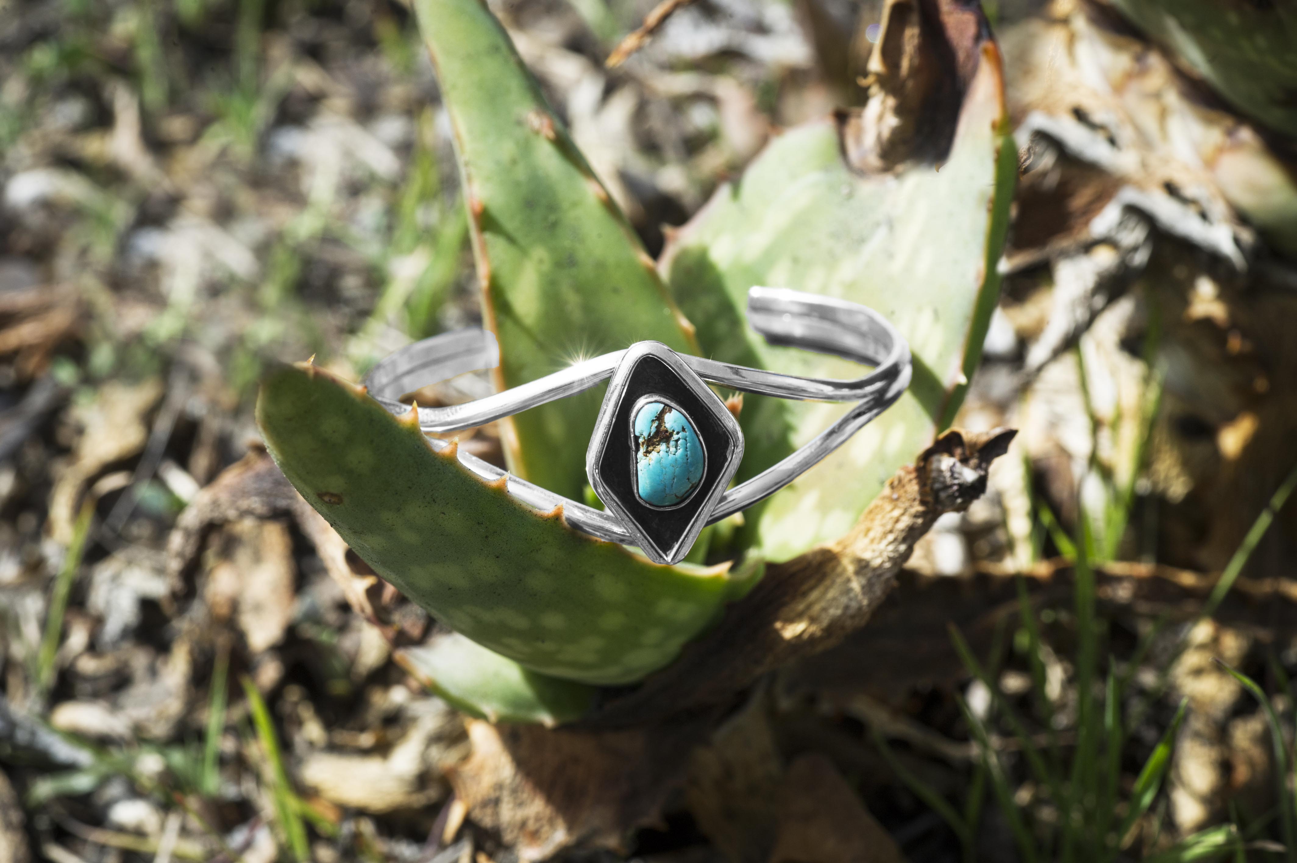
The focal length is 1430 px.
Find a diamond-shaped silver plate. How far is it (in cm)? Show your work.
Position in the image: (619, 448)
Endpoints: (655, 342), (666, 562)
Size in pixels = sqrt((666 - 655)**2 + (562 - 342)**2) = 220 px
Physical size ~ 2.5 cm
Distance from the camera = focal length * physical size / size in pixels = 1430 * 2.5 / 220 = 16.2 cm
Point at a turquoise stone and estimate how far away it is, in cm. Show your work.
Position in the image: (666, 456)
Endpoints: (658, 401), (672, 505)
Size in pixels = sqrt((672 - 658)**2 + (505 - 401)**2) = 105 px
Physical size ~ 1.2 cm
Distance from the camera = focal length * physical size / size in pixels = 1430 * 1.2 / 105 = 16.3 cm
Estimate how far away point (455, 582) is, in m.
0.156
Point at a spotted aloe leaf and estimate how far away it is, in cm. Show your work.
Position in the image: (864, 261)
Endpoints: (755, 541), (973, 12)
Size in pixels = sqrt((973 - 755)**2 + (541 - 12)**2) = 572 px
Physical size ~ 7.7 cm
Distance from the camera = focal length * physical size / size in pixels = 1430 * 7.7 / 572 = 19.2 cm
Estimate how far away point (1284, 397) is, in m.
0.241
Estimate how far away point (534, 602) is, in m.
0.160
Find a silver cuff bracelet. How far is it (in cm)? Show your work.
Position in the image: (667, 417)
Endpoints: (383, 405), (904, 389)
Size in pixels = sqrt((904 - 383)**2 + (405 - 389)**2) = 521 px
Physical size ~ 6.1 cm
Distance from the camera = focal length * physical size / size in pixels = 1430 * 6.1 / 521 = 16.7 cm
